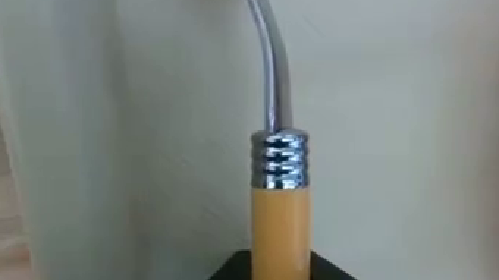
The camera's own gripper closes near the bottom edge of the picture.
Question: What is the distance between the camera and the spoon located at (275, 140), in m?
Answer: Around 0.081 meters.

Question: Find how much the spoon located at (275, 140) is above or below the end effector axis, per the wrist camera. I need it in m.
Answer: 0.036 meters up.

